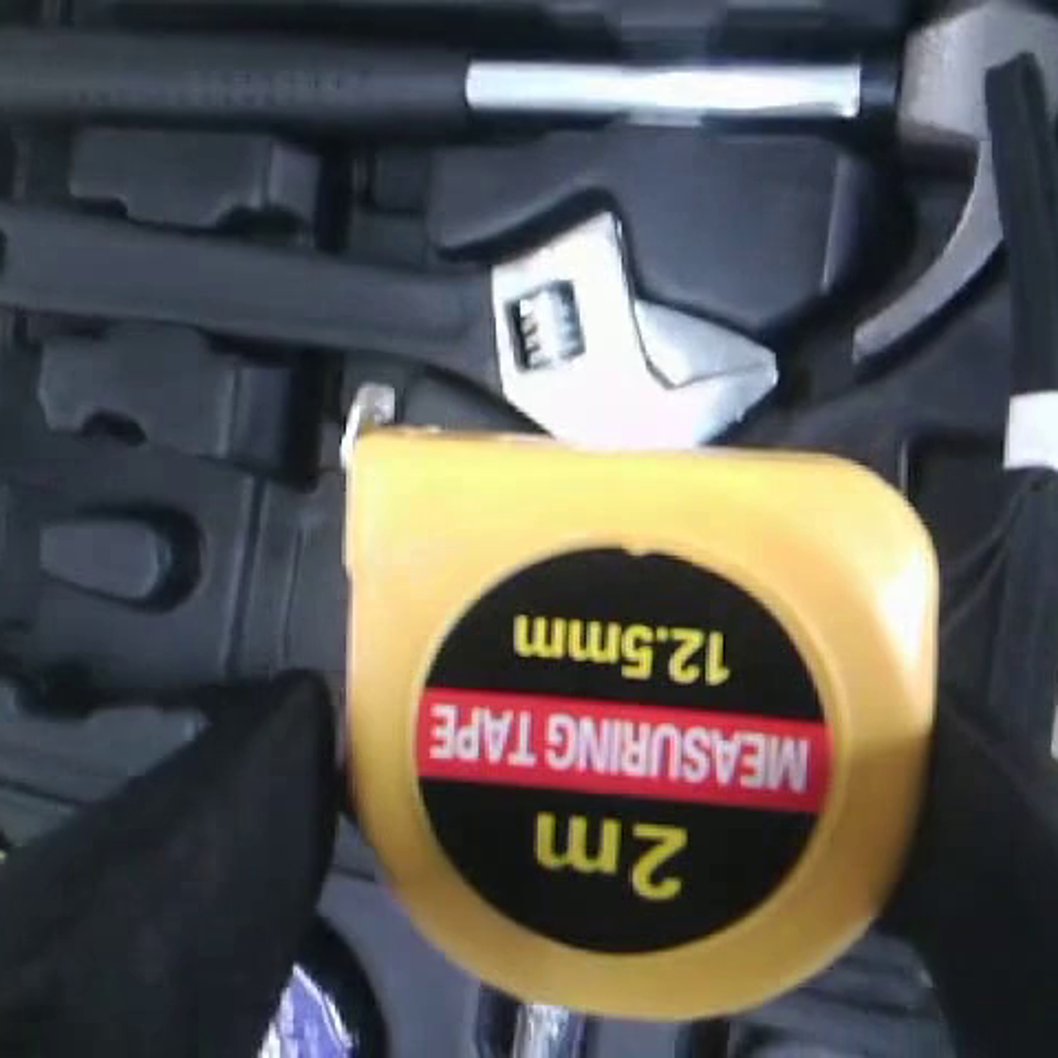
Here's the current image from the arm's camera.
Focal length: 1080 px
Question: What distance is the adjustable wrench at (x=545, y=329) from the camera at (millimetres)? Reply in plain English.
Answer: The adjustable wrench at (x=545, y=329) is at a depth of 223 millimetres.

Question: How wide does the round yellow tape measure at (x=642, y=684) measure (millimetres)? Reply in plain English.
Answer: A grasp on the round yellow tape measure at (x=642, y=684) requires a jaw opening of about 57 millimetres.

